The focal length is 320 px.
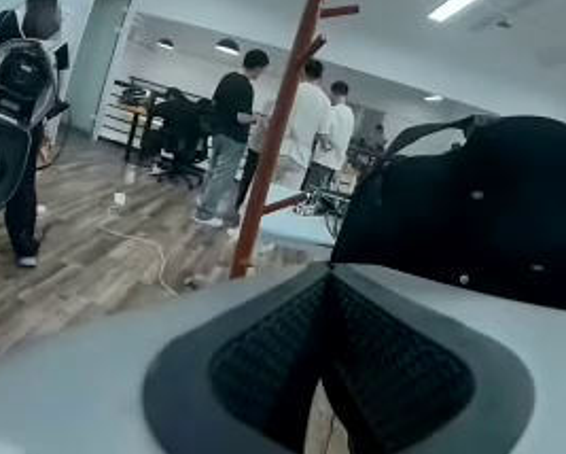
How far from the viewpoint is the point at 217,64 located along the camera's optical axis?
460.8cm

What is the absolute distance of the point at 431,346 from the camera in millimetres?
72

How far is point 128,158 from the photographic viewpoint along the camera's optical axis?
14.346 feet

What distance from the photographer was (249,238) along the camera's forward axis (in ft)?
2.018

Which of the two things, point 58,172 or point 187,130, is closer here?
point 58,172

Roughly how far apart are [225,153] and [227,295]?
9.587 ft

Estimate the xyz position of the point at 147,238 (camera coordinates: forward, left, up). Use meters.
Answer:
(2.593, 1.071, -0.128)

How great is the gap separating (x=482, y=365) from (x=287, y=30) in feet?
16.004

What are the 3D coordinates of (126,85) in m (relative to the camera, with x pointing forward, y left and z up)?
(4.540, 2.550, 2.041)

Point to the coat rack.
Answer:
[287,81]

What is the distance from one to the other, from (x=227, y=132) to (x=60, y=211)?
157.1 cm

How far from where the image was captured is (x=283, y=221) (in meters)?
1.462

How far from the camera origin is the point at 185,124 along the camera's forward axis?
12.451 feet

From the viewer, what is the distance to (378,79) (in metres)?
4.439

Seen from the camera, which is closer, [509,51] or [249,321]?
[249,321]

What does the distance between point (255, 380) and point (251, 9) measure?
4995 mm

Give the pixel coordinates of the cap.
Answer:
(499, 196)

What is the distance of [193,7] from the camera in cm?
397.4

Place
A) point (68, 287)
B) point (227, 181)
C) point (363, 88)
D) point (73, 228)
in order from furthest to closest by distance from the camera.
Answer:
point (363, 88) → point (227, 181) → point (73, 228) → point (68, 287)
